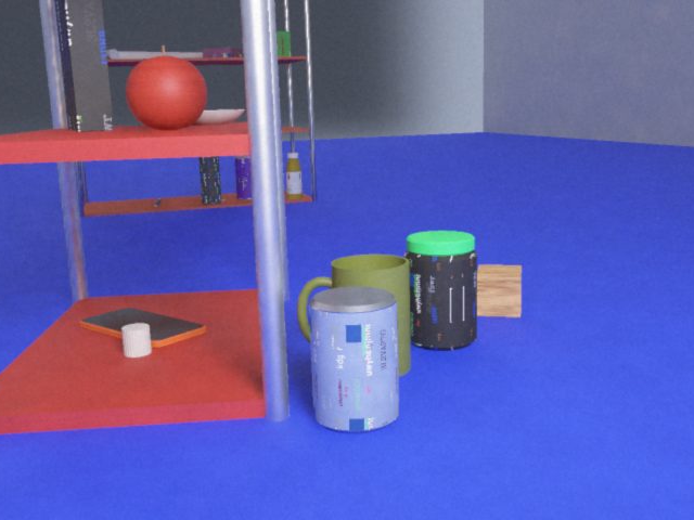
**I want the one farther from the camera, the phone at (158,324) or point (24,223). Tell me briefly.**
Looks like point (24,223).

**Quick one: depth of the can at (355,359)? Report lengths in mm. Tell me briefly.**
That's 619 millimetres.

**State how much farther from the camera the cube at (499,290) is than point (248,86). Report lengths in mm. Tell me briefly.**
Approximately 338 millimetres.

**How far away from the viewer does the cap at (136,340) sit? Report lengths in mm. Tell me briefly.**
About 797 millimetres from the camera.

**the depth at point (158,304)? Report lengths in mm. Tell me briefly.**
That's 1007 millimetres.

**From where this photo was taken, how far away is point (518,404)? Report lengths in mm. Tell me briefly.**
Roughly 685 millimetres from the viewpoint.

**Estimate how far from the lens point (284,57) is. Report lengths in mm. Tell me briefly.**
Somewhere near 2031 millimetres.

